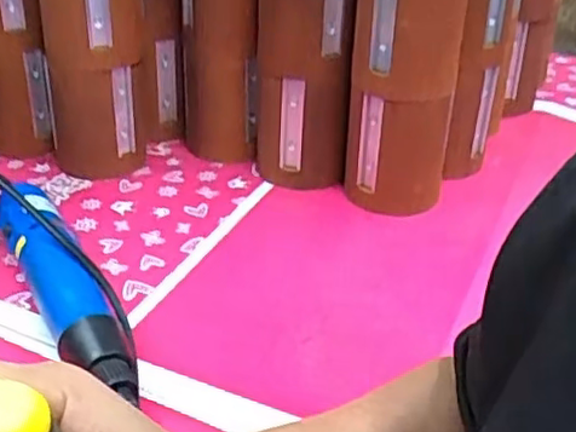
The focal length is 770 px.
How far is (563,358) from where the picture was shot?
208mm

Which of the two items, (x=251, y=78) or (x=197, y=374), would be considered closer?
(x=197, y=374)

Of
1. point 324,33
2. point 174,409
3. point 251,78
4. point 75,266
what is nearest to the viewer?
point 174,409

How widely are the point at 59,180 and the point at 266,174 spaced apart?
0.583 ft

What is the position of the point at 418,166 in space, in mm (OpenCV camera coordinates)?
(100, -38, 600)

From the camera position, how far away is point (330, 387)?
45.7cm

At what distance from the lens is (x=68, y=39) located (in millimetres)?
603

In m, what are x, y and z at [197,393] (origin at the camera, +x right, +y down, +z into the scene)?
(-0.052, 0.103, 0.444)

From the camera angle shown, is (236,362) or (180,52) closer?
(236,362)

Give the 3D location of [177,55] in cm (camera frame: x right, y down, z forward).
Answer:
(-9.8, -14.2, 68.0)

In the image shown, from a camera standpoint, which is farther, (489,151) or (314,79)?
(489,151)

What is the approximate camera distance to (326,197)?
2.108 ft

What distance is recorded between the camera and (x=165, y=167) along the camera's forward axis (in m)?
0.682

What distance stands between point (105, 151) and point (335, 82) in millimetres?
206

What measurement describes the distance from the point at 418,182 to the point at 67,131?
29.7cm

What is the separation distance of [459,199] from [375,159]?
0.087 metres

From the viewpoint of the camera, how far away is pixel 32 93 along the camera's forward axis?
665 mm

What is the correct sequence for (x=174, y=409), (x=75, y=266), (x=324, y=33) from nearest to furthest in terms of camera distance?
(x=174, y=409) → (x=75, y=266) → (x=324, y=33)

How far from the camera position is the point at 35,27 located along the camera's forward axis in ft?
2.053

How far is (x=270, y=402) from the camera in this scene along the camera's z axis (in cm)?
44.2

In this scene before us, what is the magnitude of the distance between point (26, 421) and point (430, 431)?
172 millimetres

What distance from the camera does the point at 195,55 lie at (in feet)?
2.213

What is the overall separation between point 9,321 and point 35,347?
0.105 feet
